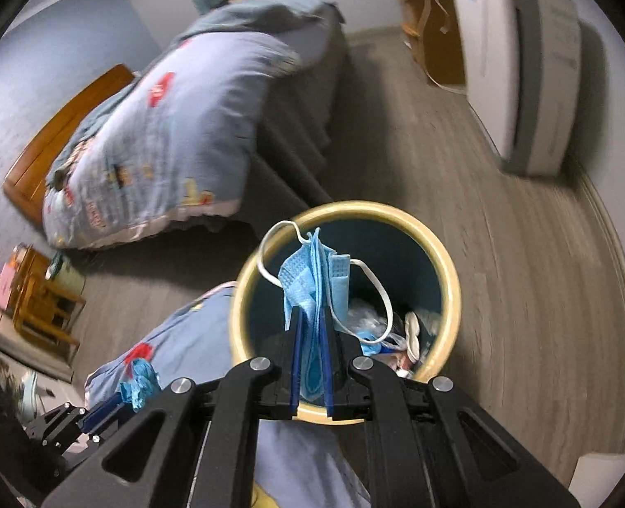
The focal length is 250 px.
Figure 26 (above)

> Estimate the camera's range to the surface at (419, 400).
65 mm
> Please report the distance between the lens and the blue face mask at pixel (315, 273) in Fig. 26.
128 mm
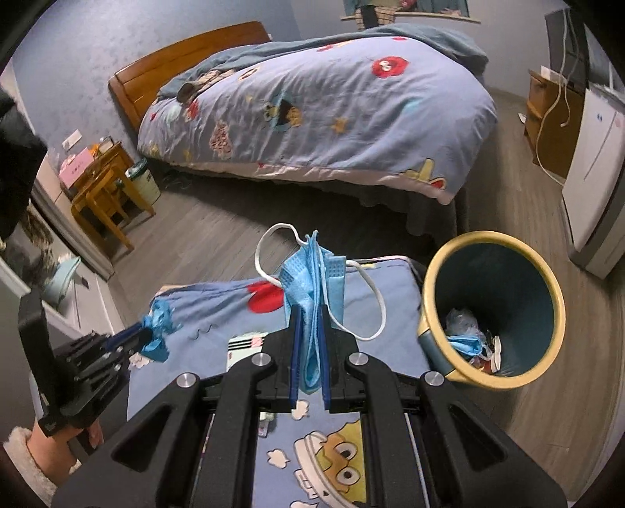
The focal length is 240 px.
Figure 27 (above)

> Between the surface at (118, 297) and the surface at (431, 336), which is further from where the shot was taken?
the surface at (118, 297)
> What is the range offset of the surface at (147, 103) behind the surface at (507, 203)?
597 mm
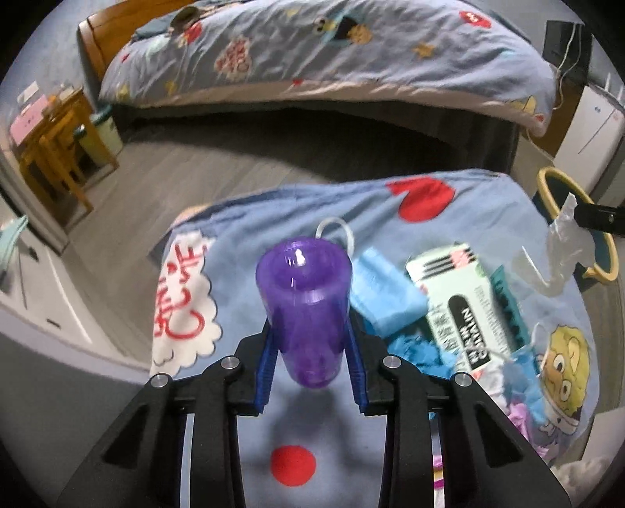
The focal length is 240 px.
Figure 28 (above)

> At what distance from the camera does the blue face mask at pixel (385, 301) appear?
166 mm
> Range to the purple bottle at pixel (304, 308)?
76 mm
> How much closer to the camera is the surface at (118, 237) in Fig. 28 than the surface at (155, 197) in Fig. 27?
773 mm
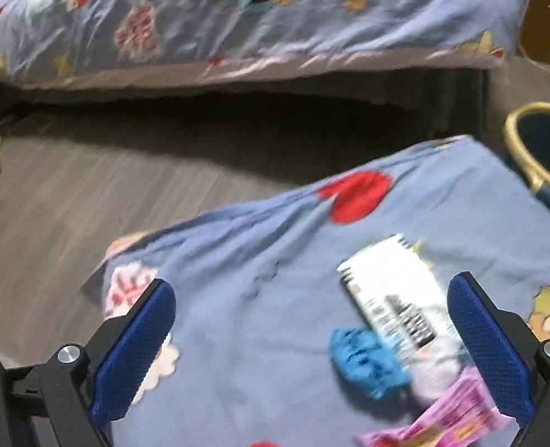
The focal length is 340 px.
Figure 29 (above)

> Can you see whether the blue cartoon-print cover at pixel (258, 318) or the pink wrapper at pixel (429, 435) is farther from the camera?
the blue cartoon-print cover
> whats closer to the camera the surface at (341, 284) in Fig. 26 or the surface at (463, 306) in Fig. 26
the surface at (341, 284) in Fig. 26
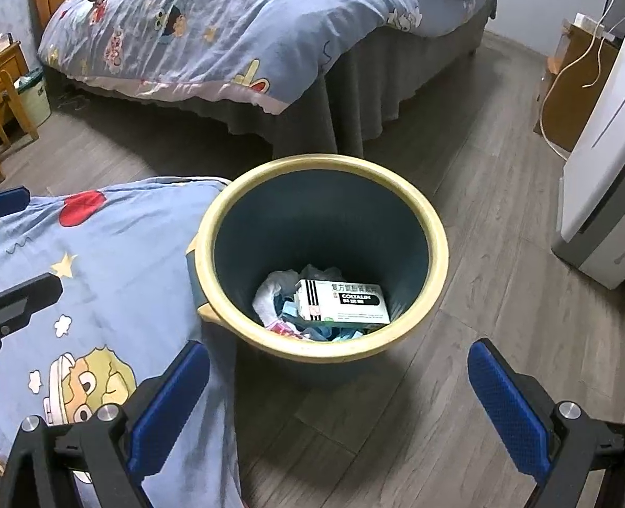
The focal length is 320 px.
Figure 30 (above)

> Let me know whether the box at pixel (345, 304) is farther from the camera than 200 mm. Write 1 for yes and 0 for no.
1
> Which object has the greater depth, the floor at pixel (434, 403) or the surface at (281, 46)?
the floor at pixel (434, 403)
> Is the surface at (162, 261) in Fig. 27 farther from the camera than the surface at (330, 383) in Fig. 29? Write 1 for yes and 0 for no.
1
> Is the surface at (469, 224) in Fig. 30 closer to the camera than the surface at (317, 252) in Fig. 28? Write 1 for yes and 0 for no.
0
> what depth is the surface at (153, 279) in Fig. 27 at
871 mm
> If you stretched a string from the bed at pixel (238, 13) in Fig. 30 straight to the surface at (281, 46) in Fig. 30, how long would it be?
184 mm
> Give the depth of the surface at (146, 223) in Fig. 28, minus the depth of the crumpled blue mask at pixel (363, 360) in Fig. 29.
344 mm
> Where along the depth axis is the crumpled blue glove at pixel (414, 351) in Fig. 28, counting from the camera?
159 mm
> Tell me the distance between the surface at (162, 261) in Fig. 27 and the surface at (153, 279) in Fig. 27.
91 mm
